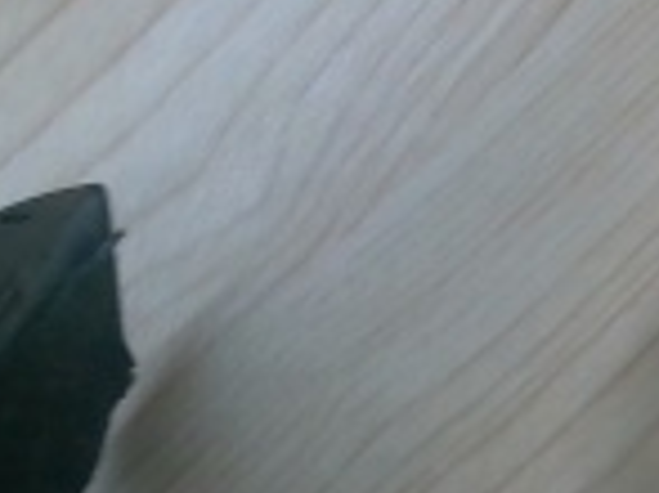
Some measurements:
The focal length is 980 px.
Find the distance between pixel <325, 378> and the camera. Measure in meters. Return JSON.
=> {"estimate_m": 0.112}
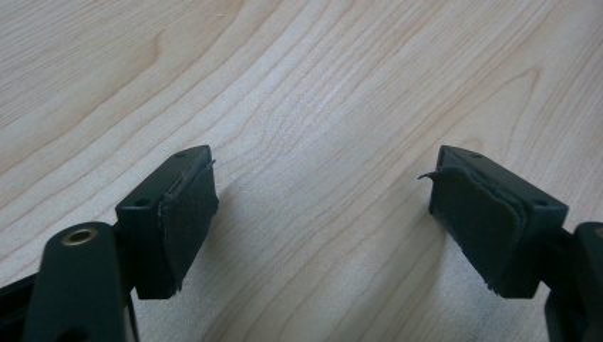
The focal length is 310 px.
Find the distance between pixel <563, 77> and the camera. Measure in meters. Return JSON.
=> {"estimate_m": 0.130}
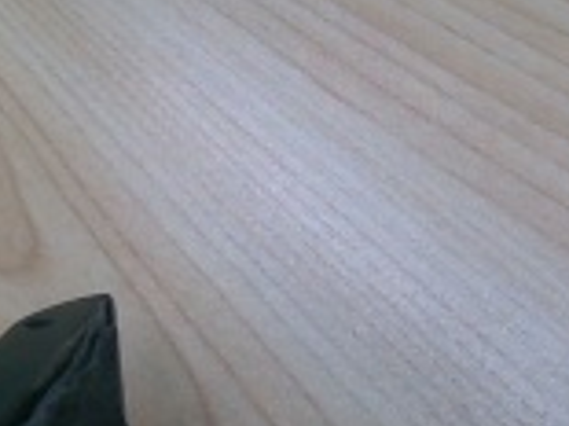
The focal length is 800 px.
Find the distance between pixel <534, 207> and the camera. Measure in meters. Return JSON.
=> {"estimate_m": 0.121}
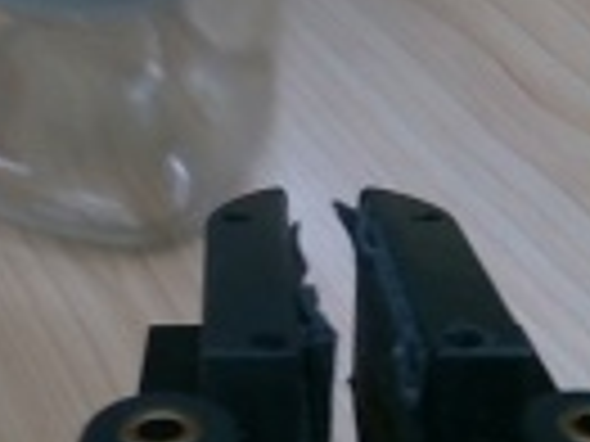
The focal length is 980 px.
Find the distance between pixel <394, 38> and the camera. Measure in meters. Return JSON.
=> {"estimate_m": 0.241}
